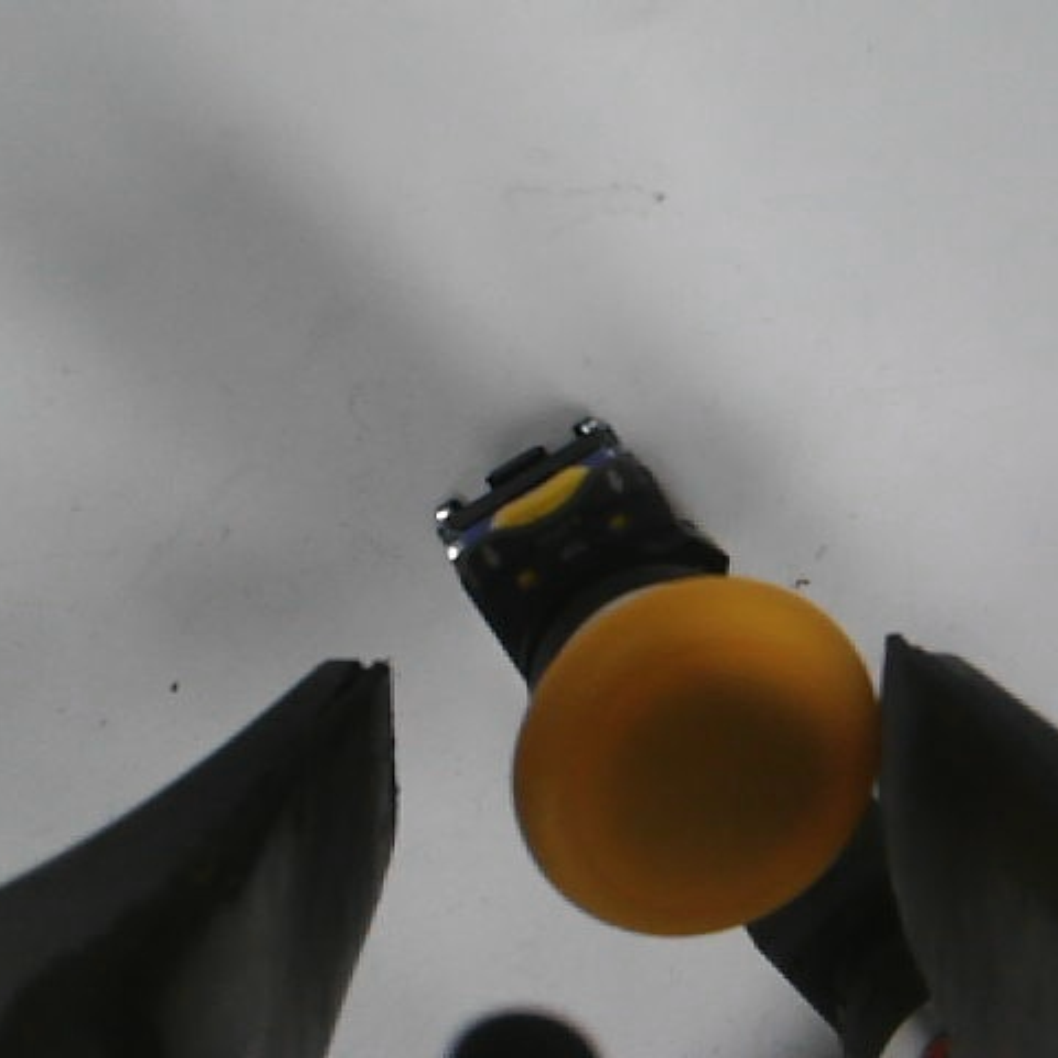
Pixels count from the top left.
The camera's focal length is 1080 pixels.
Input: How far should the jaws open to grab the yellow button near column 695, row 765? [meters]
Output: 0.038 m
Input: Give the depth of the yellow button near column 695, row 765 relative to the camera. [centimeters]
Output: 10.6 cm
